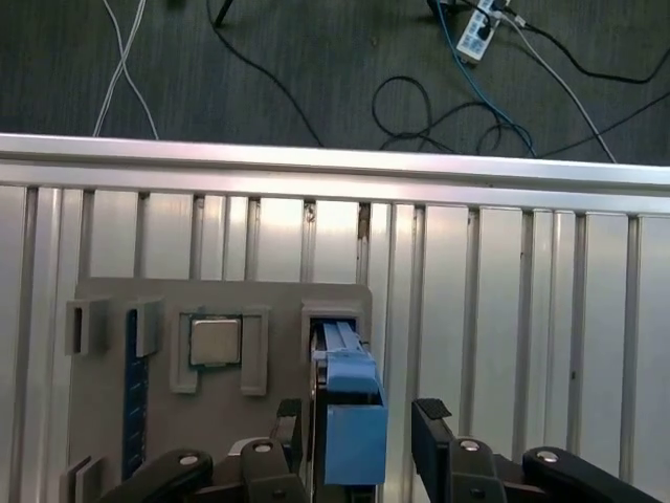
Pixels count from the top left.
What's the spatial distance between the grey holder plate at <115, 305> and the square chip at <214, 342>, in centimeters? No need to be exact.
~7 centimeters
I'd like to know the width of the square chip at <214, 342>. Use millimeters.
Close to 32 millimeters.
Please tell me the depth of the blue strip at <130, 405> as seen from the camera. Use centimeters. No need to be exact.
Close to 27 centimeters.
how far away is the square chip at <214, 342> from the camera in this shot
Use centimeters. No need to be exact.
Estimated at 28 centimeters.
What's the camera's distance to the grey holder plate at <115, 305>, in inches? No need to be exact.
Maybe 11 inches.
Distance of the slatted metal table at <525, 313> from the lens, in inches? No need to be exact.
12 inches or so.
